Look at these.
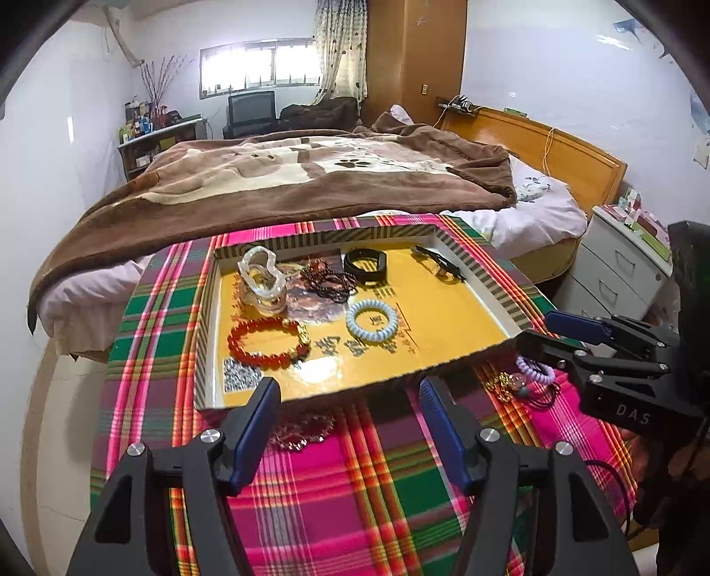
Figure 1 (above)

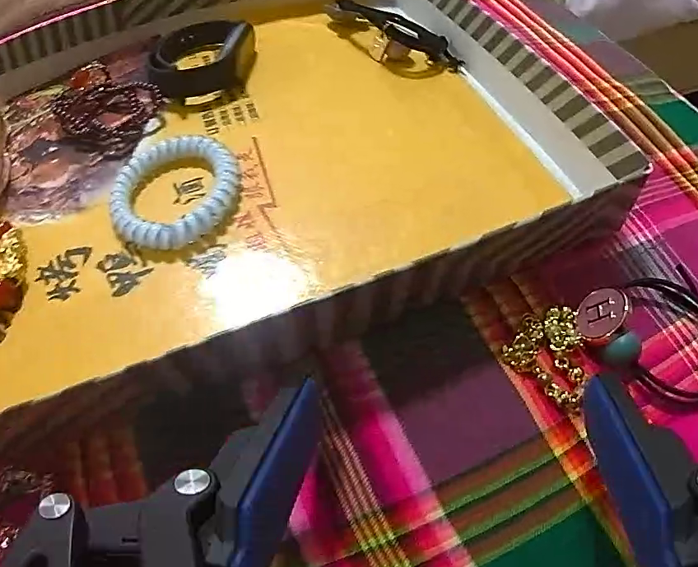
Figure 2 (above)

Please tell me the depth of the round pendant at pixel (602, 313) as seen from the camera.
About 6.0 in
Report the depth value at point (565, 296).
About 6.5 in
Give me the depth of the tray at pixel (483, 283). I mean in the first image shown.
About 12.6 in
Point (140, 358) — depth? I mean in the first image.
About 9.0 in
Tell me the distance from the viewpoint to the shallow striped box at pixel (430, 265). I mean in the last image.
About 5.3 in
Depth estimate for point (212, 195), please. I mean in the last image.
About 7.0 in
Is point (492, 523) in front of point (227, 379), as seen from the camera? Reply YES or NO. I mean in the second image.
YES
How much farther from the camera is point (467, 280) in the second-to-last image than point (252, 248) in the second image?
6.8 in
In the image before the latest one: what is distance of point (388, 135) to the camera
About 58.8 in
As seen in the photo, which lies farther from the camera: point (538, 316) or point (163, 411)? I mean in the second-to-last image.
Point (538, 316)
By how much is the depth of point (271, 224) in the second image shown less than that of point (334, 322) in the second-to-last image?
3.9 in
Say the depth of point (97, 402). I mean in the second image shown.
About 4.8 in
